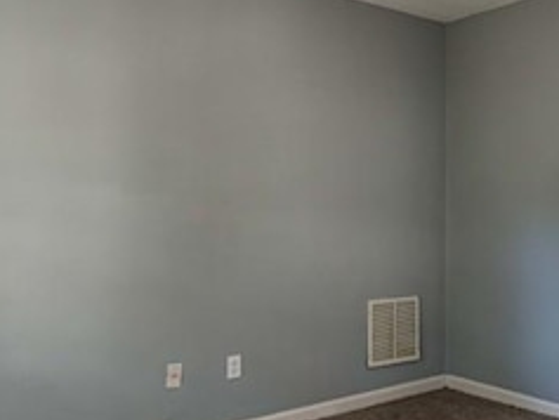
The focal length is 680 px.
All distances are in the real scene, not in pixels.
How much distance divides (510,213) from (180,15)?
2.14 meters

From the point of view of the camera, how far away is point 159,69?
3.50 meters

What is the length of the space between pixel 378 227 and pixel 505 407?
133 cm

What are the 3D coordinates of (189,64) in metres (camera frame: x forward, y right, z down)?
(3.58, -0.41, -0.72)

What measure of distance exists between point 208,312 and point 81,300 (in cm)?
61

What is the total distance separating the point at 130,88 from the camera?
11.3 ft

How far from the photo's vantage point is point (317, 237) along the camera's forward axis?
3.95 m

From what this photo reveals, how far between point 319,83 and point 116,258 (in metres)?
1.46

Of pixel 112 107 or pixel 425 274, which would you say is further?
pixel 425 274

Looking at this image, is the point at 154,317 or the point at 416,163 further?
the point at 416,163

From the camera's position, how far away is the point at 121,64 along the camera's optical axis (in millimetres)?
3413

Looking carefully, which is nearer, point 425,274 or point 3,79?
point 3,79

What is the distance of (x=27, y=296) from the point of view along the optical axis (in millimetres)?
3214

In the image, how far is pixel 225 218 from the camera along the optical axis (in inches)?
145

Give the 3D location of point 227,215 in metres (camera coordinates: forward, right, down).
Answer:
(3.69, -0.23, 0.03)

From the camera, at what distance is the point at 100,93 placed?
3372mm

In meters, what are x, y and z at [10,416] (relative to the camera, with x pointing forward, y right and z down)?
(3.17, -1.06, 0.86)

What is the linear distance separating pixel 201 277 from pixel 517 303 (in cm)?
183

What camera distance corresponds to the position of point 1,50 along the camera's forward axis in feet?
10.4

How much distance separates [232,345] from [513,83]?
221 cm

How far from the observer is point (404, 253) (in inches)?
167
